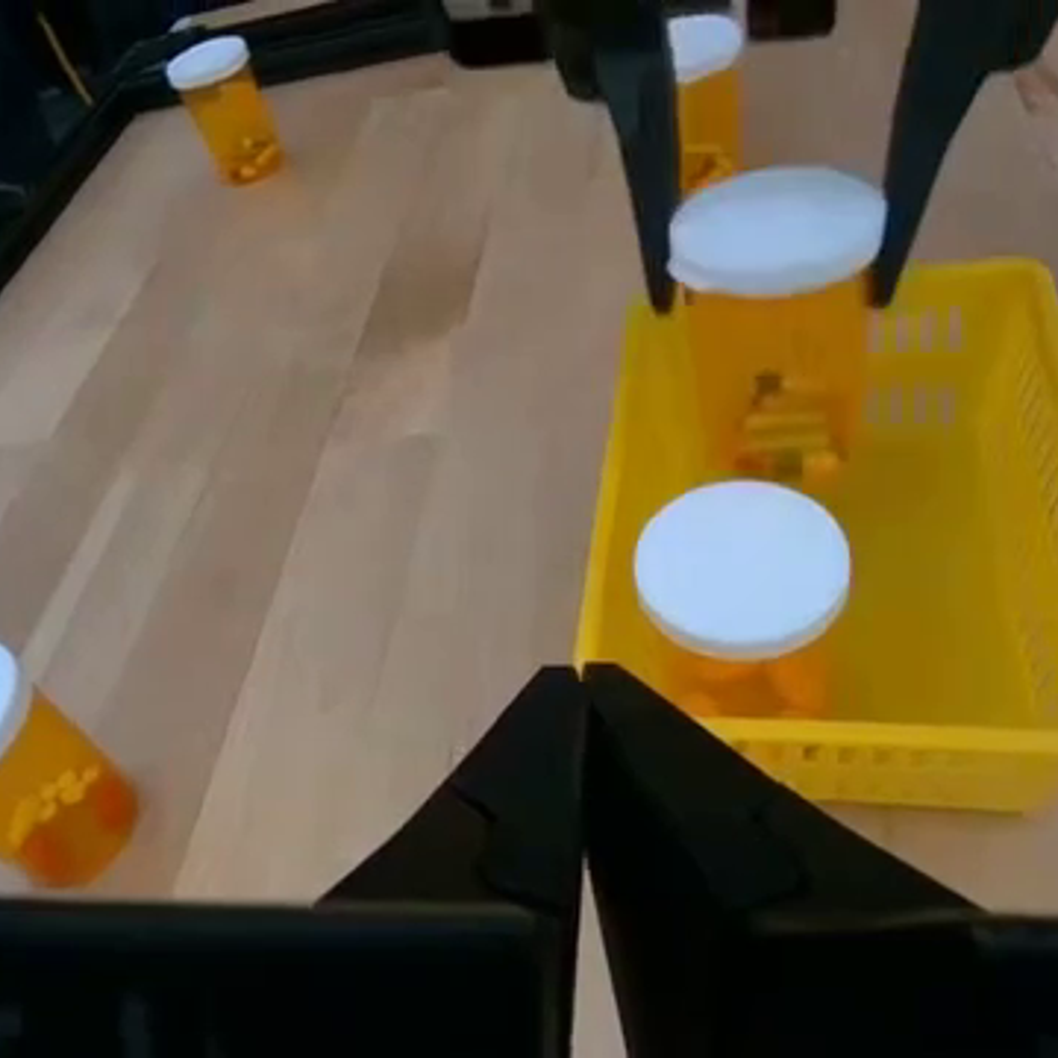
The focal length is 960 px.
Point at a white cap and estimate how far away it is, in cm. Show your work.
Pixel: (739, 556)
Opposite edges: (636, 570), (847, 570)
Apparent size = 847 − 636 = 211 px
Real size ≈ 4.3 cm
Distance = focal length × real size / apparent size = 960 × 4.3 / 211 = 19.6 cm
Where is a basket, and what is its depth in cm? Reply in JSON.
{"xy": [1000, 677], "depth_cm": 23.9}
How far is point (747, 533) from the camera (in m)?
0.207
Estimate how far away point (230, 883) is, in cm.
25.4
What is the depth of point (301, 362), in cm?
40.5
